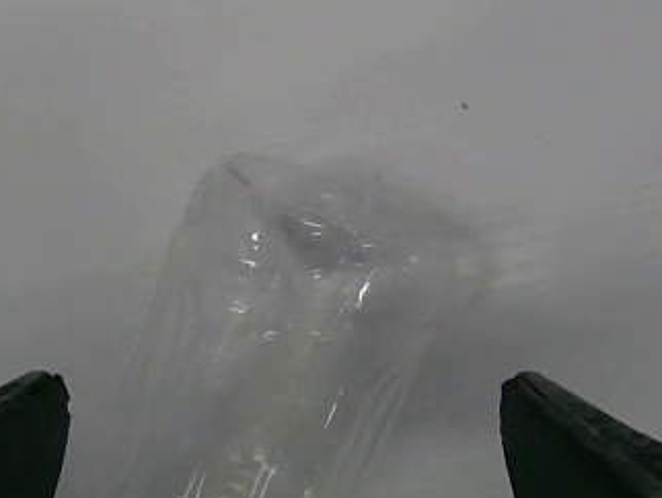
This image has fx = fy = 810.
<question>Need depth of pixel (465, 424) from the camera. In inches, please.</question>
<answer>8.4</answer>
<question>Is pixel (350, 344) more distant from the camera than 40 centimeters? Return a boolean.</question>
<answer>false</answer>
